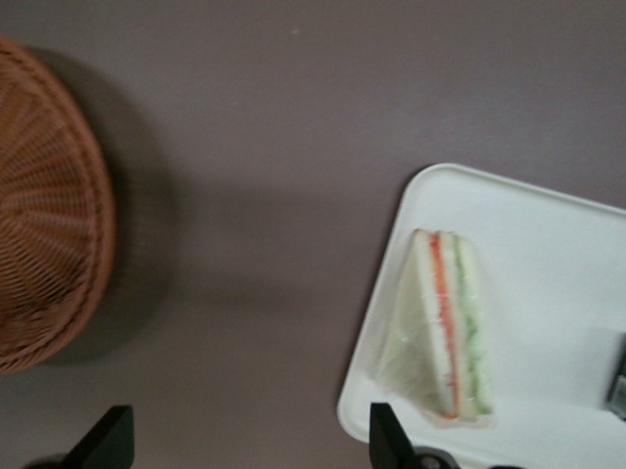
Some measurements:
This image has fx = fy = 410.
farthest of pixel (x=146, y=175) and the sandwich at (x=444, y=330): Pixel (x=146, y=175)
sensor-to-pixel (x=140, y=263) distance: 37.9 cm
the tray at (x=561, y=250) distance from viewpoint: 34.5 cm
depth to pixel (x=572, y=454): 37.4 cm
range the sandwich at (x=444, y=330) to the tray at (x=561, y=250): 12.9 cm
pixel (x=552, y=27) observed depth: 31.9 cm
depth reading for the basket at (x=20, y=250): 37.1 cm
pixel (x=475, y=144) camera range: 33.8 cm
